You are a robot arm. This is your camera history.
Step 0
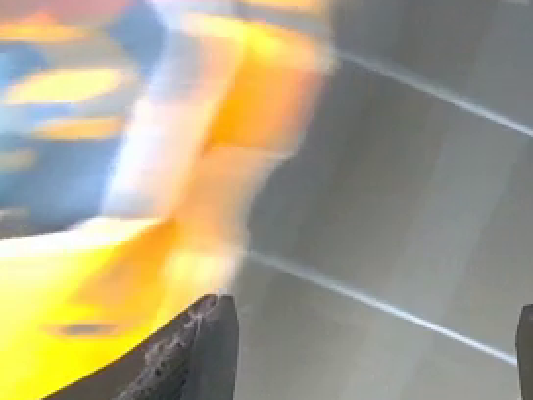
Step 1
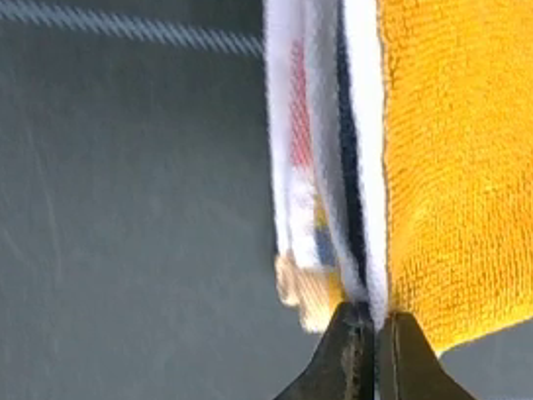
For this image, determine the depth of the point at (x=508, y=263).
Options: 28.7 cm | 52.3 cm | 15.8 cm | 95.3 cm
15.8 cm
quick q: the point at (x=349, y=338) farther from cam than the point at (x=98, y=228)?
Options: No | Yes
No
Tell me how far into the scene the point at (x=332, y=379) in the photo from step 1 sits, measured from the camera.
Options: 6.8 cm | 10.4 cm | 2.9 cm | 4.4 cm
10.4 cm
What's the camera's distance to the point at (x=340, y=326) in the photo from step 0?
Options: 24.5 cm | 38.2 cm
38.2 cm
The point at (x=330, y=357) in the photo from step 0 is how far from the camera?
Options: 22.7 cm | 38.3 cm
38.3 cm
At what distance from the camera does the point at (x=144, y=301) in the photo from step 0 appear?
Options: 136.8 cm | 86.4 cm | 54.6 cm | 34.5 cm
34.5 cm
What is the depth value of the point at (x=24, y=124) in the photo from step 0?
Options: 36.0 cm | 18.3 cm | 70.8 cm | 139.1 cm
36.0 cm
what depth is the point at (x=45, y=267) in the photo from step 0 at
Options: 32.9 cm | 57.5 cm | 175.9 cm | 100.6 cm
32.9 cm
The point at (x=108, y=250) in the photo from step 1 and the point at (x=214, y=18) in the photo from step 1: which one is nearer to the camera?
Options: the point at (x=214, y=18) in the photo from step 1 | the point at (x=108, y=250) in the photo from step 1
the point at (x=214, y=18) in the photo from step 1
